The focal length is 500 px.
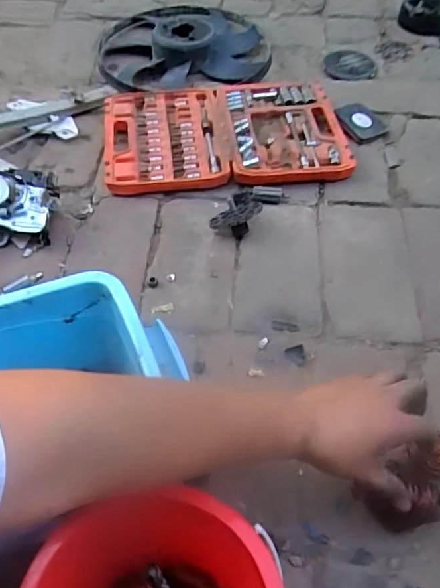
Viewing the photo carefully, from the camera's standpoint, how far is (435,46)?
1.037 meters

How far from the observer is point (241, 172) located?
774 millimetres

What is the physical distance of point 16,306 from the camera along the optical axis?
1.516 feet

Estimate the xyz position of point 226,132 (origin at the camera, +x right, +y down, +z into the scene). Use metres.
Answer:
(0.010, -0.261, 0.822)

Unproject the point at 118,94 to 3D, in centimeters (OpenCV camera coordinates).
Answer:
(-18.4, -36.2, 91.5)

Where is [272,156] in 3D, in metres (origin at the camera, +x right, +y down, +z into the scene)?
(0.081, -0.213, 0.794)

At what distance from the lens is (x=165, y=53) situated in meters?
0.962

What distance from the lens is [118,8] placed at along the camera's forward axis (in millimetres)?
1127

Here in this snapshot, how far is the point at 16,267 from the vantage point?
2.265 ft

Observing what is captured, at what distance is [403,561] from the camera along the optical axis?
0.478m

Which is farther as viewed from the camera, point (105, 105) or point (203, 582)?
point (105, 105)

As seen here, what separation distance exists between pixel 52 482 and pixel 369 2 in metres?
1.264

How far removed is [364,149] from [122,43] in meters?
0.546

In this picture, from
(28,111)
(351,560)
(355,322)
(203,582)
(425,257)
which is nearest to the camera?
(203,582)

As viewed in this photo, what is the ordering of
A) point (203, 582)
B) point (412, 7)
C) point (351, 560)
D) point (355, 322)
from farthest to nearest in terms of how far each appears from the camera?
point (412, 7), point (355, 322), point (351, 560), point (203, 582)

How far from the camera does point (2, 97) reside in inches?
37.37

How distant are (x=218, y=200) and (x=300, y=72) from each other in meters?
0.404

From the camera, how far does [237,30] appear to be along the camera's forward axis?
104.0cm

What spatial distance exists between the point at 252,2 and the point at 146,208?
2.187 feet

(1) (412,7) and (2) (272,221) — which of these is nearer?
(2) (272,221)

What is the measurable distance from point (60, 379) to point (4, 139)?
0.707 metres

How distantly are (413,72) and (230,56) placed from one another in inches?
13.71

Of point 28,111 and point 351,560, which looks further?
point 28,111
